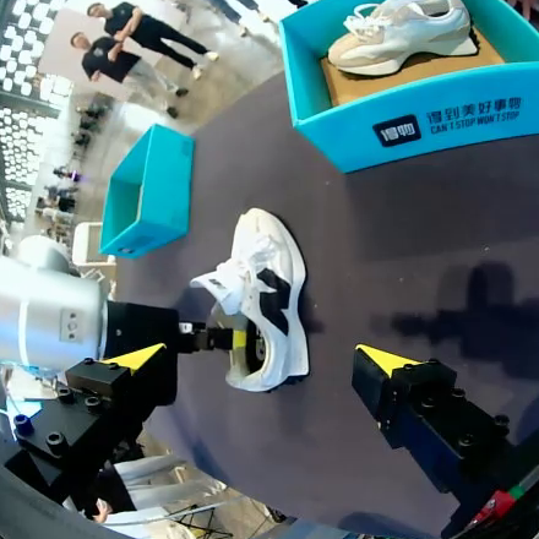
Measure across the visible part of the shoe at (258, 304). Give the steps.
Physical size: about 23.5 cm
Edge pixels: (233, 238), (287, 379)
Size in pixels = sqrt((287 - 233)^2 + (379 - 238)^2) = 151 px
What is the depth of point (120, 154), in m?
3.81
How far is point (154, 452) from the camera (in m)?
2.19
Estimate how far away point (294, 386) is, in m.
0.38
